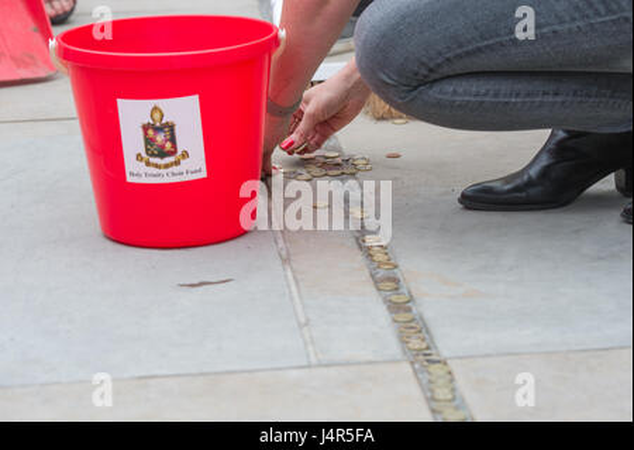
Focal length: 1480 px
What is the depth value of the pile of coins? 231 cm
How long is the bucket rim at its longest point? 28 cm
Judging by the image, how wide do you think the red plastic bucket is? 30 cm
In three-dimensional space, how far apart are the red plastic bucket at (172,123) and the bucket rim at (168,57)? 9 cm
